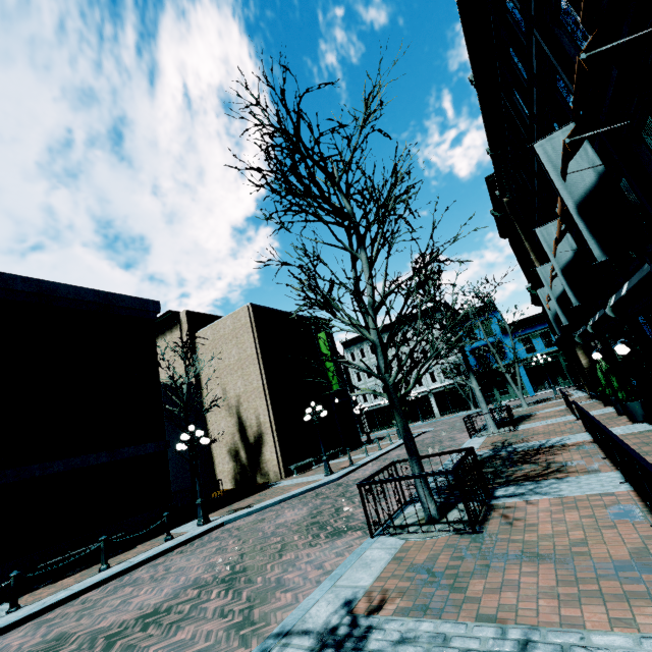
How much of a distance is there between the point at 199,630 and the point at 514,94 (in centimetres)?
1660

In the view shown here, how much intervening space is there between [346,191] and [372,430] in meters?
40.2

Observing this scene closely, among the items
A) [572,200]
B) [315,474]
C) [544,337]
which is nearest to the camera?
[572,200]

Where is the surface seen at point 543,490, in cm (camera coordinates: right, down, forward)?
(439, 332, 659)

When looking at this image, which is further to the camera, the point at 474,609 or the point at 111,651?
the point at 111,651

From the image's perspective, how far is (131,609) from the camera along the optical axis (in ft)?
21.3

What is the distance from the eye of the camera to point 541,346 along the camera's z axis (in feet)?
115

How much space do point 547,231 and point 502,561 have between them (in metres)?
10.4

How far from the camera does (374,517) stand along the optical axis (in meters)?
8.27

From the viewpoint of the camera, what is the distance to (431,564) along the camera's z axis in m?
4.88

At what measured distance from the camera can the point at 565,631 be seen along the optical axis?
298cm

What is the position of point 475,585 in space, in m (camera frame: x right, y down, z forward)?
(1.87, 3.24, 4.07)

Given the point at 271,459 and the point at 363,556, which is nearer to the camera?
the point at 363,556

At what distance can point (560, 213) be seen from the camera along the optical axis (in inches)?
295

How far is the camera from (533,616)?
3307mm

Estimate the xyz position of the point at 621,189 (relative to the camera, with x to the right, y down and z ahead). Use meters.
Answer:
(6.31, -2.90, 6.95)

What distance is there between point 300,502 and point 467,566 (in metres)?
9.02

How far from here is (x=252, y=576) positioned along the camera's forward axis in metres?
6.57

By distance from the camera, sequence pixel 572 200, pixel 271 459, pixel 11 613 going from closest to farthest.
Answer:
1. pixel 572 200
2. pixel 11 613
3. pixel 271 459

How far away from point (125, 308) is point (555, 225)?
58.7 feet

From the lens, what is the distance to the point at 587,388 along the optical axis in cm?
2191

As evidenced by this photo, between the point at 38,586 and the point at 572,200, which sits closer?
the point at 572,200

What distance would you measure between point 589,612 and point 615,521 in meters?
2.26
